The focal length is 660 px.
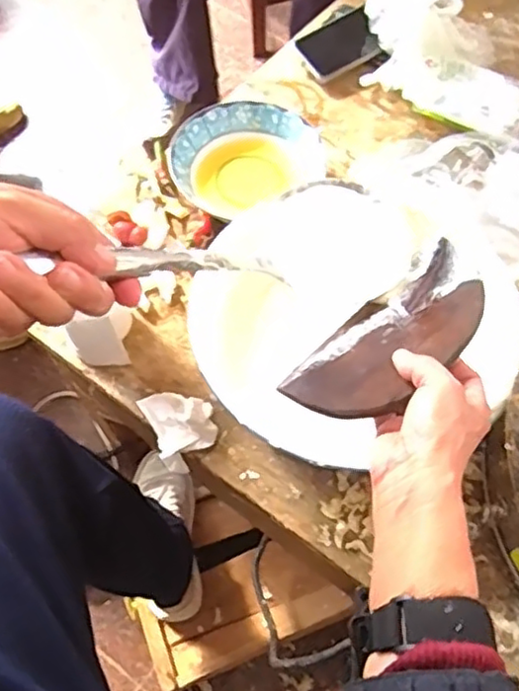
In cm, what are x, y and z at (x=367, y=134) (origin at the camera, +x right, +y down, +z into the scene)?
(13.6, -26.4, 82.6)

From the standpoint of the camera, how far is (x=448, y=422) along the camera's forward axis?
0.374 meters

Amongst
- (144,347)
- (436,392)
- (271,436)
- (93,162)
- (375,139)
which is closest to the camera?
(436,392)

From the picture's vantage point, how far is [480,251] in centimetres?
63.4

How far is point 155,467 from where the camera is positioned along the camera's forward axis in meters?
0.966

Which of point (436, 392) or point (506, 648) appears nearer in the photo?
point (436, 392)

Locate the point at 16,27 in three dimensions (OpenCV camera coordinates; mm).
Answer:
(-596, -785, 1687)

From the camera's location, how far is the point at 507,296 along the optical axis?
0.623 metres

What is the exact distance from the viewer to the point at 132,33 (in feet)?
5.510

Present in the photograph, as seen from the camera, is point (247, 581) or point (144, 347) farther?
point (247, 581)

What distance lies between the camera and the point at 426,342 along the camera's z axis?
0.449m

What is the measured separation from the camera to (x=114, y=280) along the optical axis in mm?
357

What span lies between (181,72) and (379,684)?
1.236 m

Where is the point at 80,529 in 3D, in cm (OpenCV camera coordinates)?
(-17.2, 17.9, 64.9)

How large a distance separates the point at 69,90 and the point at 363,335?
57.36 inches

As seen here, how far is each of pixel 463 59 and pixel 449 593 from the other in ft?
2.429

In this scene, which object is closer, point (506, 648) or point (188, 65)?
point (506, 648)

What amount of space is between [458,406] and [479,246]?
0.994 feet

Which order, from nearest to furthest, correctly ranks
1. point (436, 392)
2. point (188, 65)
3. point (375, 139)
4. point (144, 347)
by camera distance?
point (436, 392), point (144, 347), point (375, 139), point (188, 65)

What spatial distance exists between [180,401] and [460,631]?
1.204ft

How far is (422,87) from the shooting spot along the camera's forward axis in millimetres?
812

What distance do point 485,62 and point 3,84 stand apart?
122.9cm

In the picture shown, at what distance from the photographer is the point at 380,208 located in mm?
513
